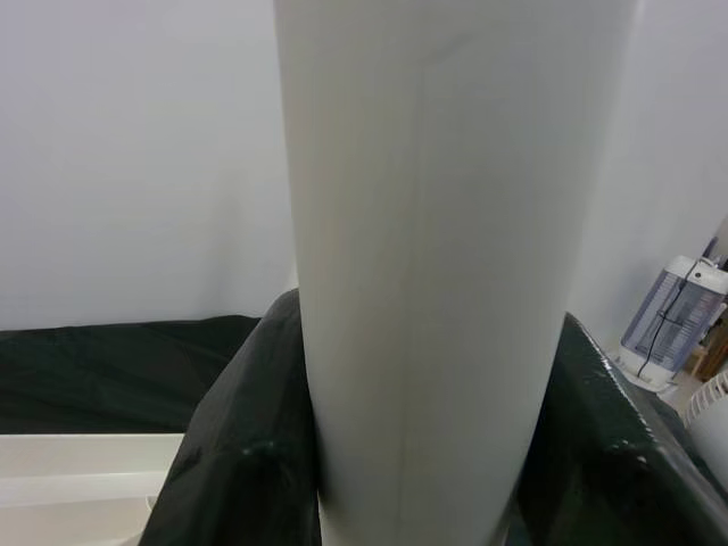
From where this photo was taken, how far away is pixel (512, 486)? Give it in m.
About 0.065 m.

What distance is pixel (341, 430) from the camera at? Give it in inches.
About 2.4 in.

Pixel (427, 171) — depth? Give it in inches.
About 2.2 in.

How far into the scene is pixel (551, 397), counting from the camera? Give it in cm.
About 6.0 cm.

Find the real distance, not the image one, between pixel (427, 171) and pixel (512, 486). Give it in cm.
About 4.5 cm.

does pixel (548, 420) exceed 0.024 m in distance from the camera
Yep.

